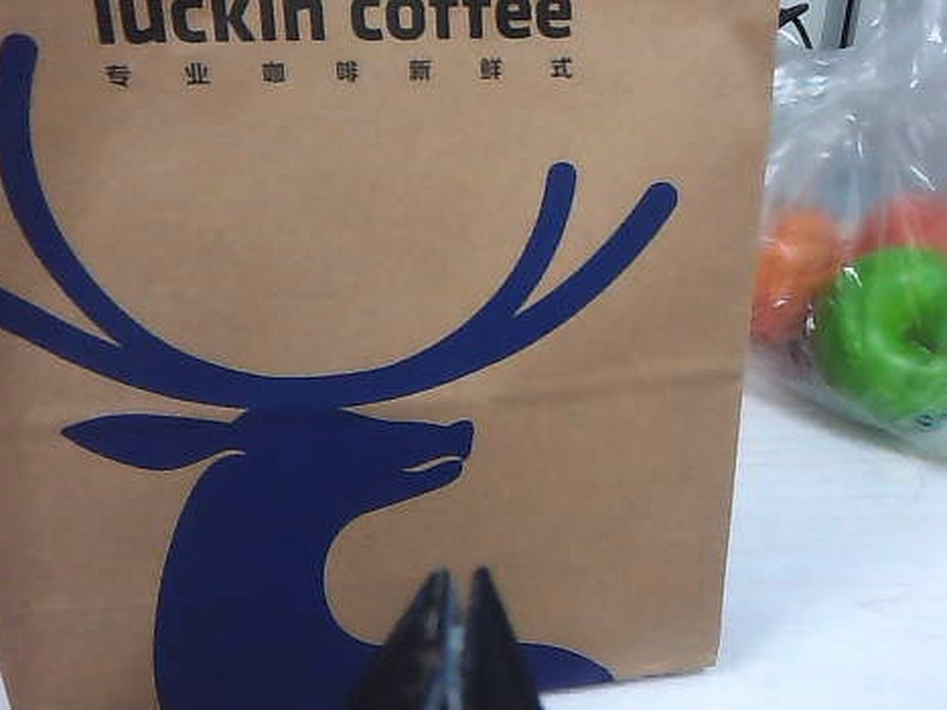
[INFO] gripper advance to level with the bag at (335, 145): 5.2 inches
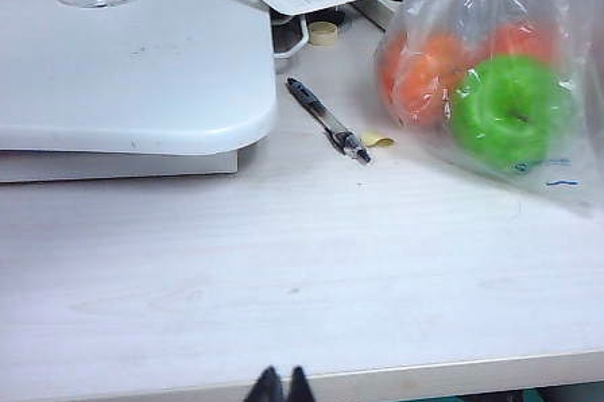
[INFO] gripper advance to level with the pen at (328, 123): 14.1 inches
